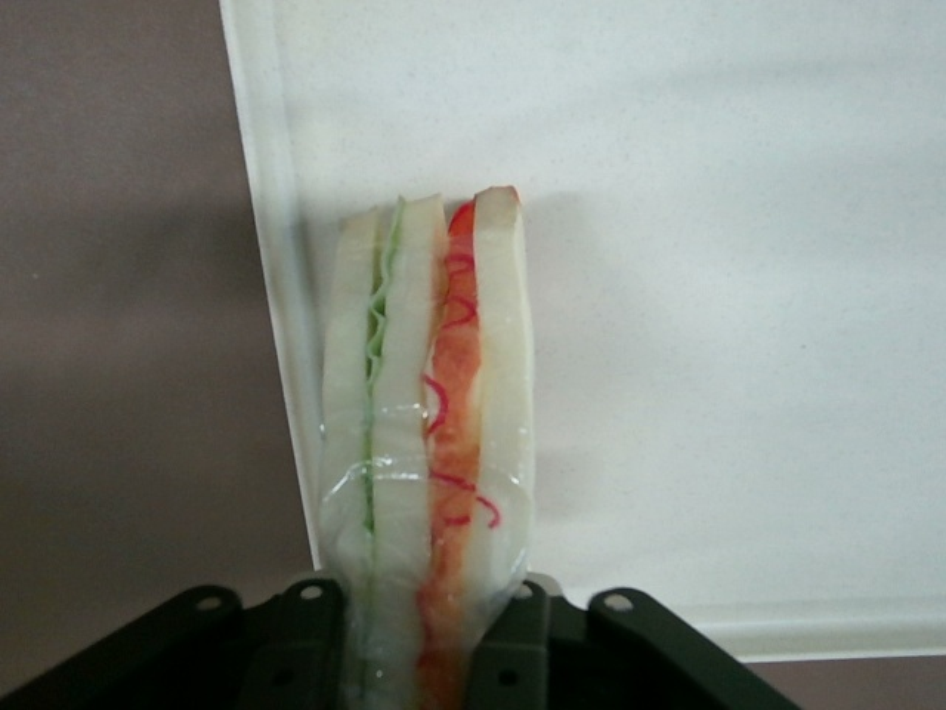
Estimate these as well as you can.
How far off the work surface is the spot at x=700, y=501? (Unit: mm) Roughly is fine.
Its height is 0 mm.
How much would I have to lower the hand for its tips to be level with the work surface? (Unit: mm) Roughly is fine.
The drop is 49 mm.
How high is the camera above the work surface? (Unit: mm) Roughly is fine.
The camera is at 185 mm.
